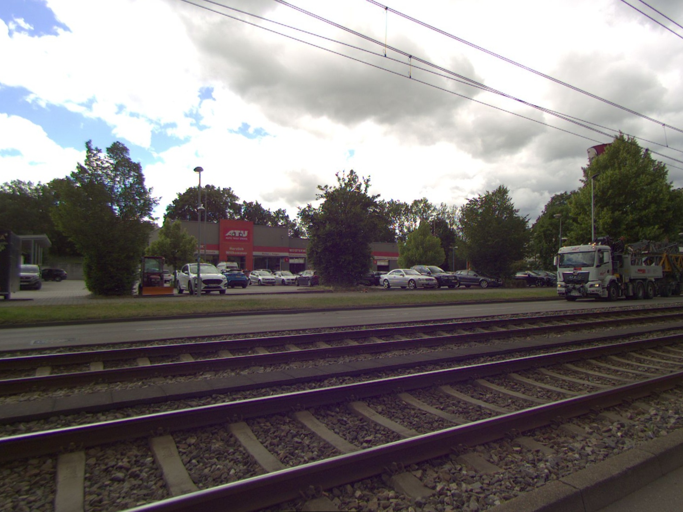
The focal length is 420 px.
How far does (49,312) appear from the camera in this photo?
40.9ft

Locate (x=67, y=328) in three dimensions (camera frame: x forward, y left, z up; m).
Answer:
(10.48, 7.00, -1.77)

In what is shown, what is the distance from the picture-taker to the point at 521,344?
24.7 ft

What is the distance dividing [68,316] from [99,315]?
0.84 meters

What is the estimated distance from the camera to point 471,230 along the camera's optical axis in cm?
3476

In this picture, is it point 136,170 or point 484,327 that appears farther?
point 136,170

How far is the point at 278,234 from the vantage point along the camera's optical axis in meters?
65.5

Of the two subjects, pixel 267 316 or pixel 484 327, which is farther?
pixel 267 316

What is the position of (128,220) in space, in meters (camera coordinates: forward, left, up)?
(19.10, 9.84, 1.56)

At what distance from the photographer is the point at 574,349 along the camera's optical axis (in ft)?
23.1

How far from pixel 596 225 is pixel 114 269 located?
32.9 metres

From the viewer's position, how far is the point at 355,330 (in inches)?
354

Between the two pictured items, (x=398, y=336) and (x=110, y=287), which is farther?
(x=110, y=287)

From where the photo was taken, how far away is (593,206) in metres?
33.9

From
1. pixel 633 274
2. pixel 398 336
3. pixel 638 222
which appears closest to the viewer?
pixel 398 336

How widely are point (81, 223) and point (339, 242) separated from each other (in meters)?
13.7

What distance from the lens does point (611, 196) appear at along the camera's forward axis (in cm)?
3258

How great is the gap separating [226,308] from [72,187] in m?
11.1

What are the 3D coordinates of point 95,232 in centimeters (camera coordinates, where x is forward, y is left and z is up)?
(1911, 1140, 104)

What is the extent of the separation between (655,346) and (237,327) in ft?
28.5

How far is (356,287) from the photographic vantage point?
83.8ft

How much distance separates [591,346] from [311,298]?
12.7 meters

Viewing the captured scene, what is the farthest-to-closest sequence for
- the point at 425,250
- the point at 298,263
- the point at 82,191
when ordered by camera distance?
the point at 298,263, the point at 425,250, the point at 82,191
